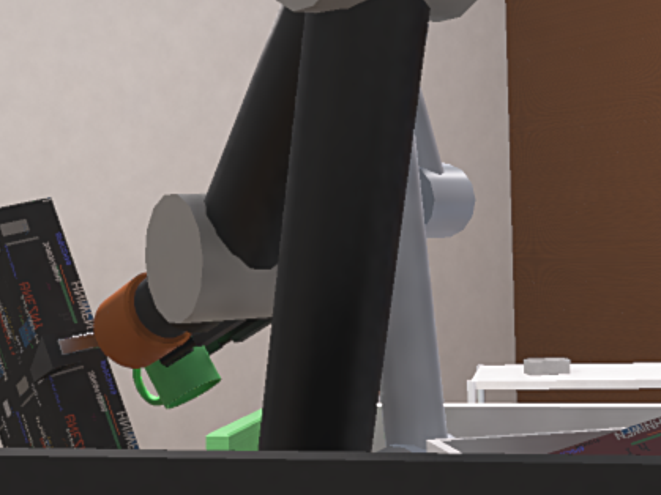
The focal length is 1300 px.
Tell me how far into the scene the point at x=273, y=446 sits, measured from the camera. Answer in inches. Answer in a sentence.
It's roughly 31.4 inches from the lens.

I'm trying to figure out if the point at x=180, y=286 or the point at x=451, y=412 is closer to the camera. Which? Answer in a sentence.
The nearer one is the point at x=180, y=286.

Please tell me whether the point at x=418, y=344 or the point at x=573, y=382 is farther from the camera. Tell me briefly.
The point at x=573, y=382, I'd say.

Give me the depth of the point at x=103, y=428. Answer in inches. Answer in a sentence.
Its depth is about 43.5 inches.

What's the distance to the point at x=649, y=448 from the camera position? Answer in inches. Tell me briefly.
43.2 inches, roughly.

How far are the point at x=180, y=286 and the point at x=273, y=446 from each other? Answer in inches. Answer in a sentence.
It's about 6.9 inches.

